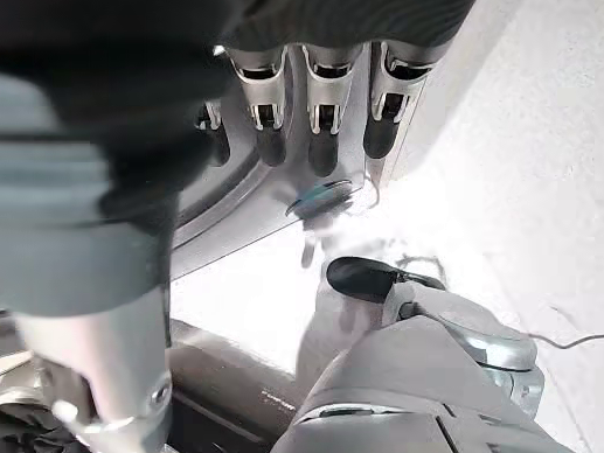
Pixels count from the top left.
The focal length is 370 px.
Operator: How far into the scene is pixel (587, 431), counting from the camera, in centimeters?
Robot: 57.5 centimeters
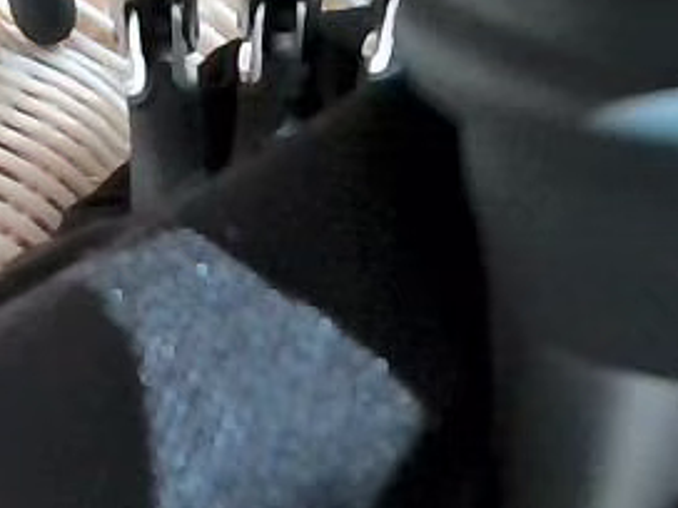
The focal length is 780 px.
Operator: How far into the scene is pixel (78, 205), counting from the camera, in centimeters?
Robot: 16.2 centimeters
